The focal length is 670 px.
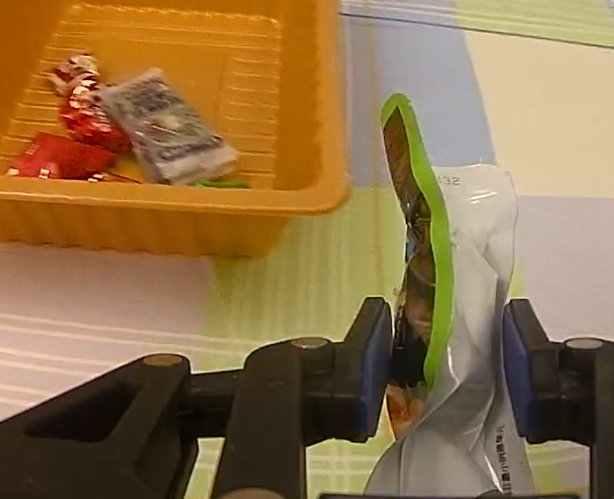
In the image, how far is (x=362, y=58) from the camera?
1.435 ft

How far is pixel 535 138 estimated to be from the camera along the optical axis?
398mm

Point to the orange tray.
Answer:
(107, 86)

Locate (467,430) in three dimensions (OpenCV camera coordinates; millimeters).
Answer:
(31, 38, 133)

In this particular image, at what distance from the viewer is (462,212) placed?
0.14m

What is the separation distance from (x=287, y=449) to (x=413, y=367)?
59 millimetres

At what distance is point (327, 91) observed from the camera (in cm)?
30.7

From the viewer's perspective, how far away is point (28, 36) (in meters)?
0.39

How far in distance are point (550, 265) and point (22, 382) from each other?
0.852 feet

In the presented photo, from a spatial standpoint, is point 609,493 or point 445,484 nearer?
point 609,493

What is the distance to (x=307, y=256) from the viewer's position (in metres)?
0.33

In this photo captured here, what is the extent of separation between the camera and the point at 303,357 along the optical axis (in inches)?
4.05

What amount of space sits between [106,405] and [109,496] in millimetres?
28

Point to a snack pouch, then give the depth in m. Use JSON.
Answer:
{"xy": [459, 302], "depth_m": 0.135}

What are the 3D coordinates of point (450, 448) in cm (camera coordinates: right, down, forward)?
(2.8, 4.1, 13.2)

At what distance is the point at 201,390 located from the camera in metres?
0.10

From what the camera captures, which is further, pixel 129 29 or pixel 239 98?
pixel 129 29

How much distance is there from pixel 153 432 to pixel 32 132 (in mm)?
323

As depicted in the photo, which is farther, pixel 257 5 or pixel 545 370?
pixel 257 5
